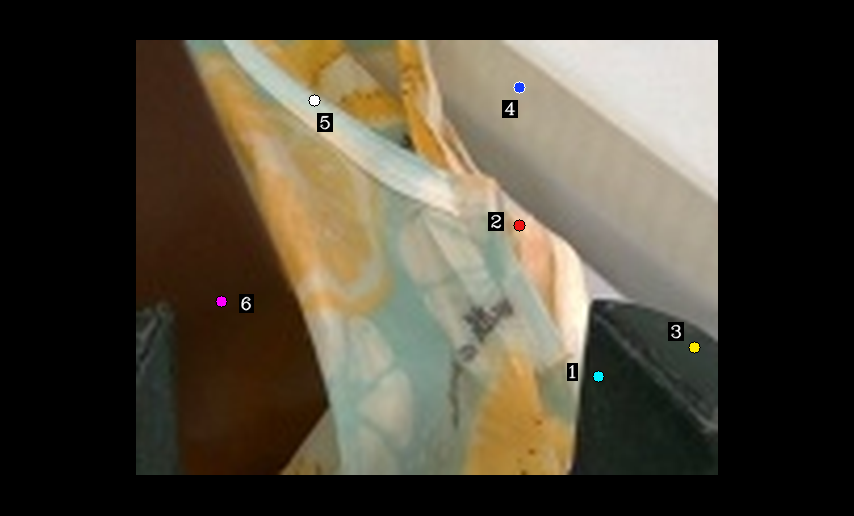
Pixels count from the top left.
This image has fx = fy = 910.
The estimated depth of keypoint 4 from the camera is 23.7 centimeters.
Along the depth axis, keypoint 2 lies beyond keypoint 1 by 10.0 centimeters.
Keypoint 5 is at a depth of 17.3 centimeters.
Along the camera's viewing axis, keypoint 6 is 10.8 centimeters out.
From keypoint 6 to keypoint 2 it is 9.6 centimeters.
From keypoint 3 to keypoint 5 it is 10.3 centimeters.
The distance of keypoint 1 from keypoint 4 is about 15.3 centimeters.
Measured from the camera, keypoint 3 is 9.0 centimeters away.
